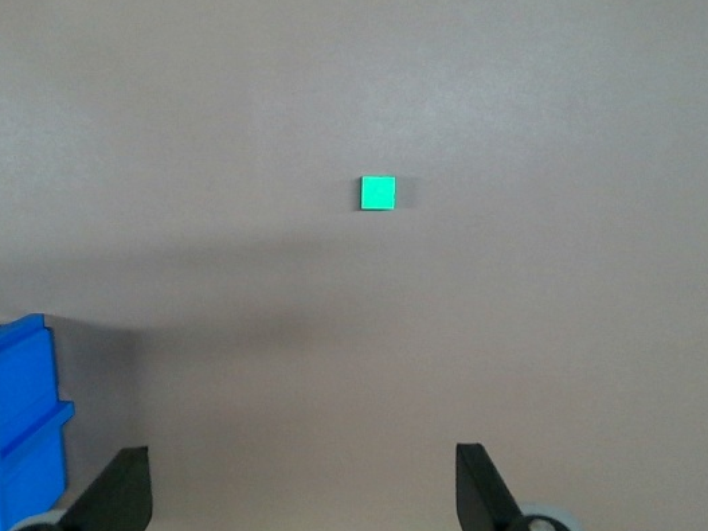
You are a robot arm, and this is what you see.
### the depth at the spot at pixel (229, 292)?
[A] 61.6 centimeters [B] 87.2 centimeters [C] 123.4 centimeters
A

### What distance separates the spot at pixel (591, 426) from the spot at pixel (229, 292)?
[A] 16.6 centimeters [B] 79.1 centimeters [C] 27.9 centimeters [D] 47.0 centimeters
D

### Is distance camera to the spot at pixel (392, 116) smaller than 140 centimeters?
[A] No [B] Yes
B

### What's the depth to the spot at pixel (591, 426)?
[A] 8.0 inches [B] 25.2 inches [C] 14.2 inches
B

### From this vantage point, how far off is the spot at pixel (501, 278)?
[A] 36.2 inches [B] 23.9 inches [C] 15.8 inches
B

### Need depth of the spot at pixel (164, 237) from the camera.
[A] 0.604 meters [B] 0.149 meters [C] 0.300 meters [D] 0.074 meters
A

